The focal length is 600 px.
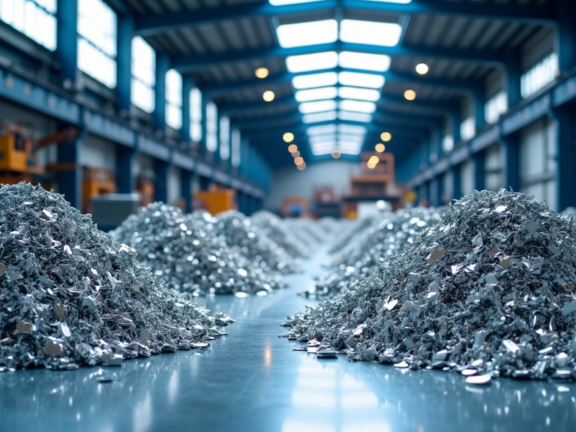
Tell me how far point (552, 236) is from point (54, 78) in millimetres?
15411

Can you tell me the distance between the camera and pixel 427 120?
38849 mm

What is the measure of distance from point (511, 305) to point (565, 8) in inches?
703

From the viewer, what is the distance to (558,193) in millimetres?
18391

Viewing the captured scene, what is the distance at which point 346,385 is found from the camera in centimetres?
325

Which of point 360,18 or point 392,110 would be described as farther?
point 392,110

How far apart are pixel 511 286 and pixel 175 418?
2191mm

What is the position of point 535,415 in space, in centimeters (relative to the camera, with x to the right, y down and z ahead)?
(112, 90, 265)

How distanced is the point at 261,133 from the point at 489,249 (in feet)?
130

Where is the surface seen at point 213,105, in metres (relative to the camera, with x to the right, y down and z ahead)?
(-4.31, -6.41, 34.73)

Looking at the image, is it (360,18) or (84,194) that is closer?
(84,194)

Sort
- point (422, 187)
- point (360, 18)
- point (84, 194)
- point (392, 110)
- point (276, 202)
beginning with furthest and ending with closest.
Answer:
1. point (276, 202)
2. point (422, 187)
3. point (392, 110)
4. point (360, 18)
5. point (84, 194)

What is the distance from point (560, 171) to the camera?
18.4 metres

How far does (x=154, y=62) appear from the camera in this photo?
24978 millimetres

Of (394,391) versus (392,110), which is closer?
(394,391)

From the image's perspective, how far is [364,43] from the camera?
2449 centimetres

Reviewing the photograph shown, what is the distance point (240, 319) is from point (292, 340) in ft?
4.05

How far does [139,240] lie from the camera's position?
7.88 m

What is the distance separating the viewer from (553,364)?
10.7 feet

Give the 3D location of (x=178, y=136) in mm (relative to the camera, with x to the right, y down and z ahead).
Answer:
(-5202, -3789, 28515)

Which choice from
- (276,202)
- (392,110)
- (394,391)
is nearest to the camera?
(394,391)

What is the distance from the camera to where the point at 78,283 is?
400 centimetres

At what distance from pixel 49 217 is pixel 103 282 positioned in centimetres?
67
